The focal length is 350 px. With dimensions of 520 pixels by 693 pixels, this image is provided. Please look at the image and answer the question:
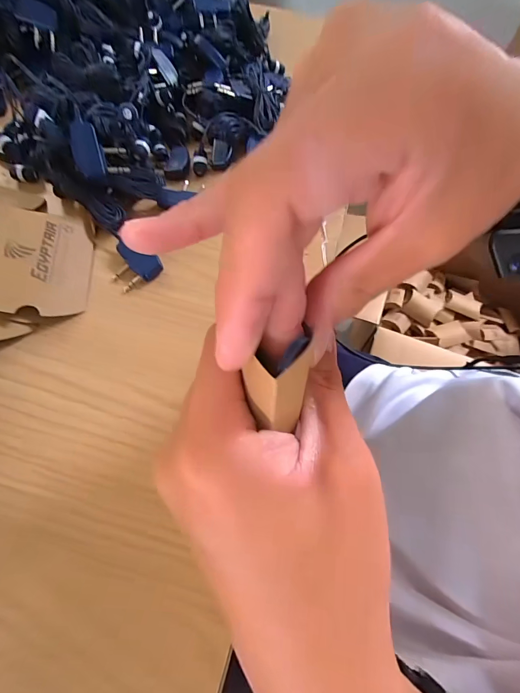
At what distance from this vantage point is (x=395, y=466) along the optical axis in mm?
295

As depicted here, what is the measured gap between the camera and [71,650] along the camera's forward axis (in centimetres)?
14.0

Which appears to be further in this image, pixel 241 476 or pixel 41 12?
pixel 41 12

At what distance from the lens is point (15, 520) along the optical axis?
160 mm

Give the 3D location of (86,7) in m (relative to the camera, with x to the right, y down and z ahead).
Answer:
(-0.161, -0.314, 0.320)

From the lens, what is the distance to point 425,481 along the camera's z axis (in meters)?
0.281

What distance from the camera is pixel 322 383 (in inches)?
5.03

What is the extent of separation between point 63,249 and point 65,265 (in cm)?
1.2

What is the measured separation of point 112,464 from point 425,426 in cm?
26.5

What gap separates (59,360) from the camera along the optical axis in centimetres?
20.1

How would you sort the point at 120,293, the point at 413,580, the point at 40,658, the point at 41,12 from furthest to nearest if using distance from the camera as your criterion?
the point at 41,12, the point at 413,580, the point at 120,293, the point at 40,658

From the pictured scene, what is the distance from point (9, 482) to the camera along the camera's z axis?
0.169 meters

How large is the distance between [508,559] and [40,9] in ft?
1.896

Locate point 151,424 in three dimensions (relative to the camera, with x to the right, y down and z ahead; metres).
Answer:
(-0.058, 0.042, 0.185)

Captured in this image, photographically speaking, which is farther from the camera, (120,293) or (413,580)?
(413,580)

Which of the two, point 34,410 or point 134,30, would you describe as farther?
point 134,30

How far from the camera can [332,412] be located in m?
0.122

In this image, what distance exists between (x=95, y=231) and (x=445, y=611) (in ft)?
1.224

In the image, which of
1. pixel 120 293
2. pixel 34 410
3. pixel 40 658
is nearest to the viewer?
pixel 40 658

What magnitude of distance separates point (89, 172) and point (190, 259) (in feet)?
0.288

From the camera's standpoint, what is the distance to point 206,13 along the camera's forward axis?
0.319 m

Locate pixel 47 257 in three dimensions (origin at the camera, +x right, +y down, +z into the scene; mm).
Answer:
(-136, -57, 221)

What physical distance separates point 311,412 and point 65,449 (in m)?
0.134
